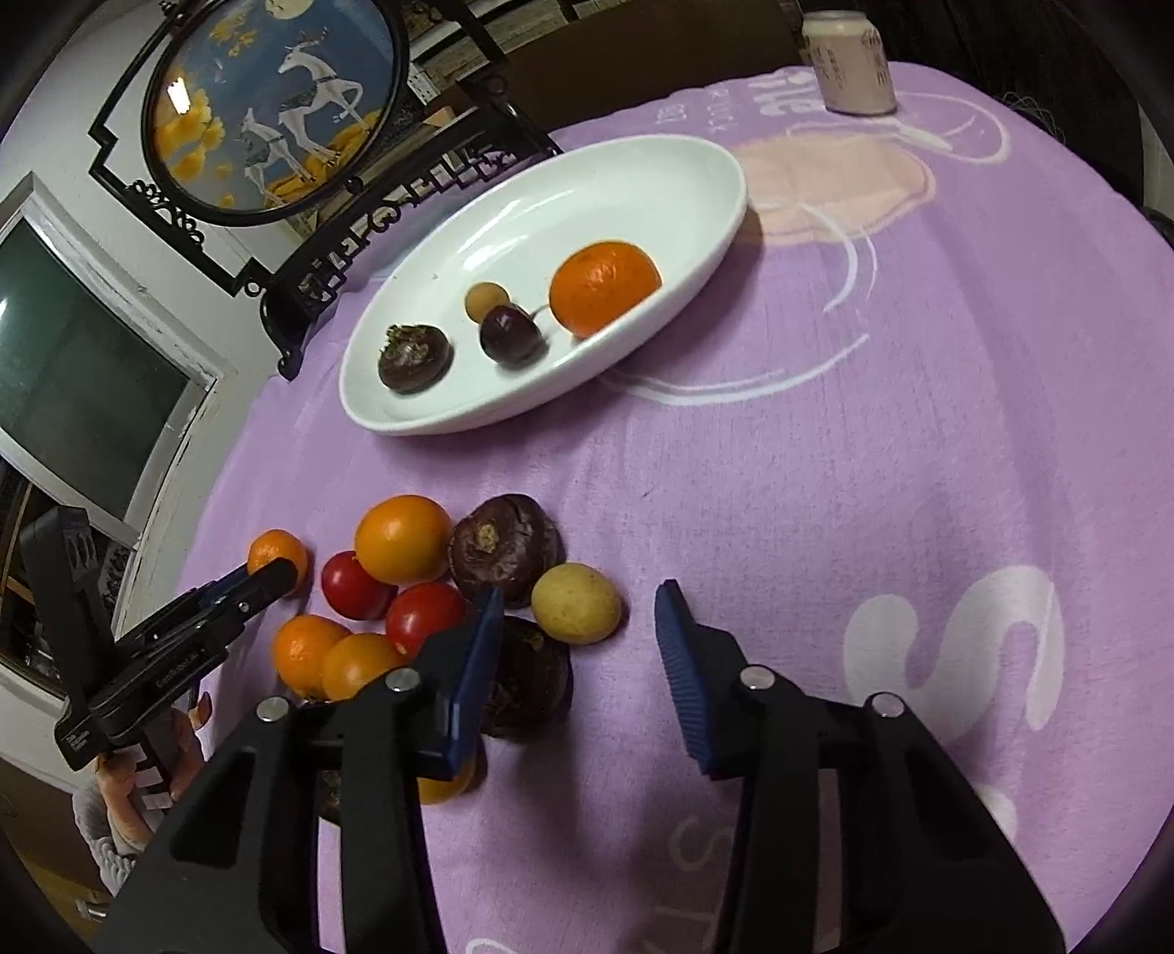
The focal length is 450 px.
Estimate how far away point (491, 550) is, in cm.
14.6
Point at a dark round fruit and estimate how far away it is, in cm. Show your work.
Location: (511, 339)
Endpoints: (489, 356), (529, 316)
Size in pixels = √((529 − 489)² + (356 − 316)²) = 57 px
True size ≈ 2.5 cm
Distance = focal length × true size ÷ size in pixels = 450 × 2.5 ÷ 57 = 19.7 cm
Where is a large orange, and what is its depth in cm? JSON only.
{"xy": [605, 279], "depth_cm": 16.0}
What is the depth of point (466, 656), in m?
0.087
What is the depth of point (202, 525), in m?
0.393
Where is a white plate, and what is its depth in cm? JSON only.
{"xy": [670, 197], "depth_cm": 22.7}
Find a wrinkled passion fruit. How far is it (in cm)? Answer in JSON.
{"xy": [507, 541], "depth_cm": 14.5}
